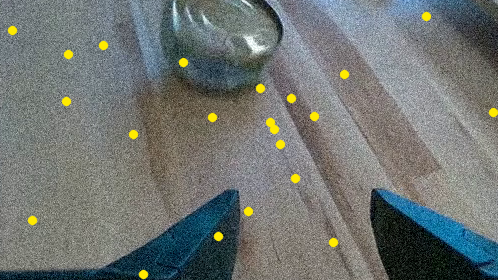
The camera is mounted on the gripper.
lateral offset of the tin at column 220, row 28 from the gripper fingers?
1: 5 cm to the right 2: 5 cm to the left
2
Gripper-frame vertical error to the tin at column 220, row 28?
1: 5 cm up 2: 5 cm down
1
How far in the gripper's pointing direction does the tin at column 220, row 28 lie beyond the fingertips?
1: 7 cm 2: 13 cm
2
